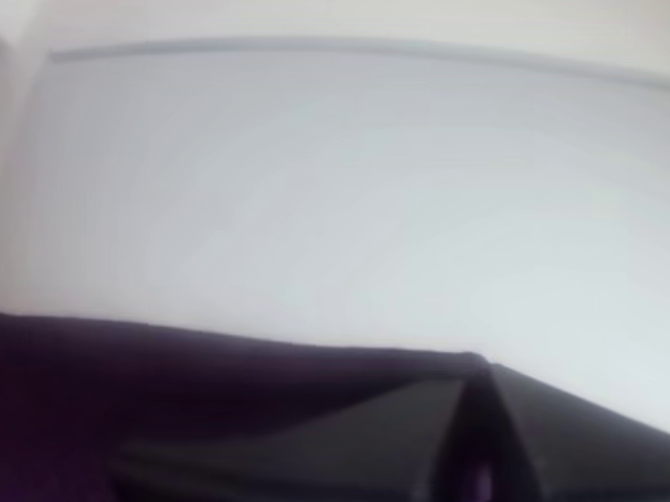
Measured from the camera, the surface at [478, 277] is 788 millimetres away.
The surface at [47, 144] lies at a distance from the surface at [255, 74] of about 529 millimetres.
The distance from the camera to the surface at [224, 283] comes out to 872 millimetres.
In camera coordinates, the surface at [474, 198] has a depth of 814 millimetres.
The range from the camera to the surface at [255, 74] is 943 millimetres.
